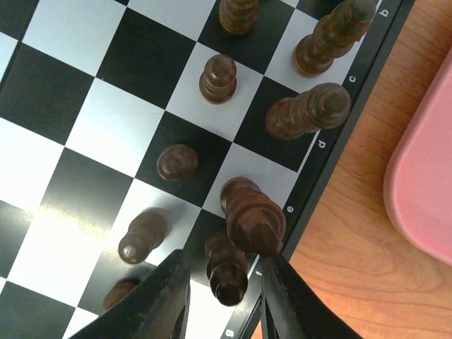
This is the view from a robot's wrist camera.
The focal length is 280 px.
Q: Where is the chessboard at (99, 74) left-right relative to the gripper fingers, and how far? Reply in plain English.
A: Probably 5.4 cm left.
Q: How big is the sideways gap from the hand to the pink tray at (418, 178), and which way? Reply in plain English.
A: Probably 9.7 cm right.
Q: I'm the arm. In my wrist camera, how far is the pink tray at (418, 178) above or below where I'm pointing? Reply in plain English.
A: Should be 0.6 cm up.
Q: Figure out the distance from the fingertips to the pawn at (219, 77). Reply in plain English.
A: About 6.5 cm from the pawn at (219, 77).
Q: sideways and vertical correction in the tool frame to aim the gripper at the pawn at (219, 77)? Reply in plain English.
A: It's 0.4 cm left and 5.9 cm up.
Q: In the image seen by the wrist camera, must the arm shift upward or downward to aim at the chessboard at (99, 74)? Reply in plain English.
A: Up, as the camera sees it.
